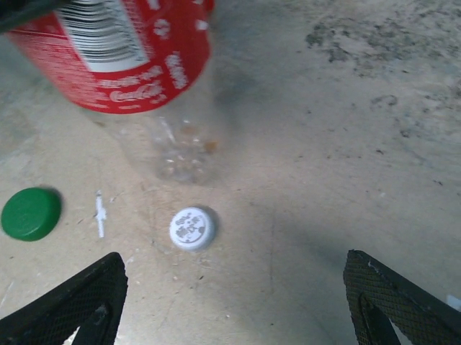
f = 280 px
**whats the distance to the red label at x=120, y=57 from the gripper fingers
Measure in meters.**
I estimate 0.078 meters.

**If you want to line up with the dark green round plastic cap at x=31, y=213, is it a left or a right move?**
Left for the dark green round plastic cap at x=31, y=213.

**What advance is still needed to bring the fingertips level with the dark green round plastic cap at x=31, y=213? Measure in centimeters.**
It's 9.7 centimeters.

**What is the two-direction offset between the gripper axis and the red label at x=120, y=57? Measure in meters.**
The sideways and vertical offset from the gripper's axis to the red label at x=120, y=57 is 0.037 meters left and 0.064 meters up.

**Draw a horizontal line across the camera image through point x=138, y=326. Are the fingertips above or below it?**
In the camera image, the fingertips are above point x=138, y=326.

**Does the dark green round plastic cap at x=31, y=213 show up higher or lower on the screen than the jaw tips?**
The dark green round plastic cap at x=31, y=213 is higher in the photo.

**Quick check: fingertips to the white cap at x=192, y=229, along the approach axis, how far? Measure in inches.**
Roughly 3.2 inches ahead of the tips.

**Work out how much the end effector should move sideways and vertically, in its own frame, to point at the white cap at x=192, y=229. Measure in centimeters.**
The in-plane displacement from the gripper axis to the white cap at x=192, y=229 amounts to 2.8 centimeters left and 5.0 centimeters down.

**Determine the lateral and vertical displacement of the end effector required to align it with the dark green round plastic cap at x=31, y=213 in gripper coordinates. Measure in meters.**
In the gripper's frame, pointing the fingers straight at the dark green round plastic cap at x=31, y=213 calls for a shift of 0.151 meters left and 0.051 meters down.

